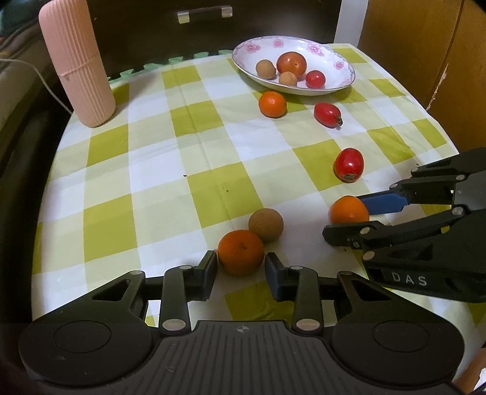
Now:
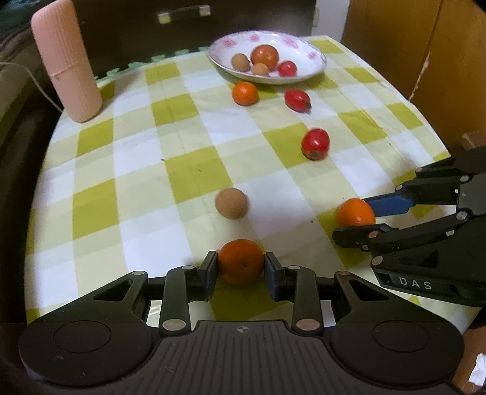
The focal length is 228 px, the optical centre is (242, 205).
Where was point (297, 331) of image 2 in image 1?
on the gripper
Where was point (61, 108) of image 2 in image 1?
[71, 111]
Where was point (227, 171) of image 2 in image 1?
[257, 192]
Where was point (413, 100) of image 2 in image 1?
[431, 113]
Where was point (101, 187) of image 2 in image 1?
[116, 203]
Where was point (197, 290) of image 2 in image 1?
on the gripper
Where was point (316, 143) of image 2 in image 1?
[351, 165]
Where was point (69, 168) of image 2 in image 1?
[79, 179]
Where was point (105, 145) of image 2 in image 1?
[119, 155]
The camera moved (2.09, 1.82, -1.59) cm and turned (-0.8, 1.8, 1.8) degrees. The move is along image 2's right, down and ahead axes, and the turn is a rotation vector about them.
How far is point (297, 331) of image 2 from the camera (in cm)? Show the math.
In image 1: it moves with the camera, so can't triangulate
Depth by eye: about 6.0 cm
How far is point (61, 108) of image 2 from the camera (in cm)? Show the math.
In image 1: (71, 111)
Lens distortion: too large to triangulate
Depth by eye: about 27.4 cm
